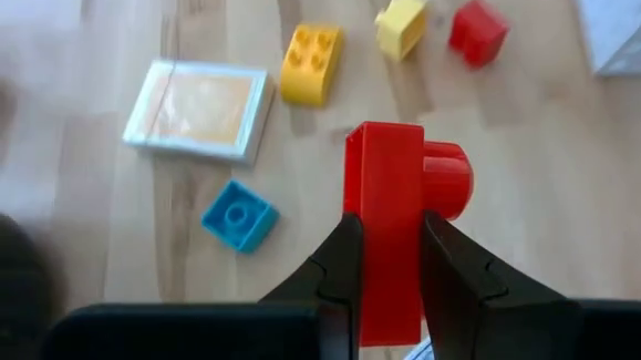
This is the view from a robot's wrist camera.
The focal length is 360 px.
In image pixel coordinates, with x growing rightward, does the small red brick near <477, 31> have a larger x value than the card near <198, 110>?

yes

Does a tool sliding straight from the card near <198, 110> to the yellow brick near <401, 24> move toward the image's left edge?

no

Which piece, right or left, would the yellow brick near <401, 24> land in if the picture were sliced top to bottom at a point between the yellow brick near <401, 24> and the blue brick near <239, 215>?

right

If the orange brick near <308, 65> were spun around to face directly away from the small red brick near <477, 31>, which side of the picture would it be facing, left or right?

left

